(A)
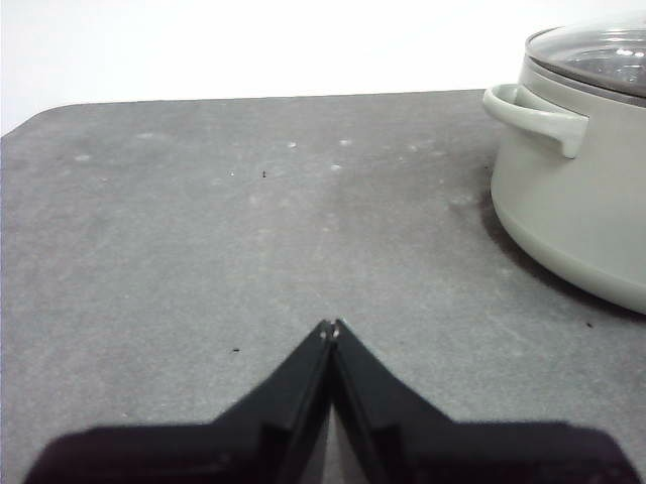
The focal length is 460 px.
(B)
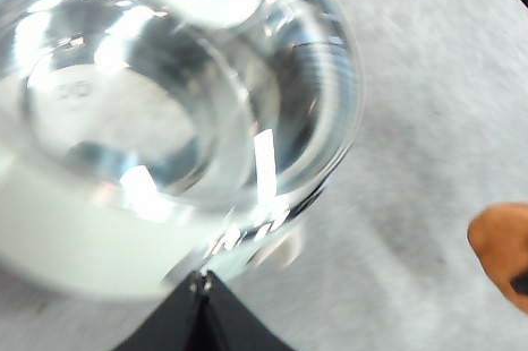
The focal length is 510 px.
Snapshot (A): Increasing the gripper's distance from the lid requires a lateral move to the left.
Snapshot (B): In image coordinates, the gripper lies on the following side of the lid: right.
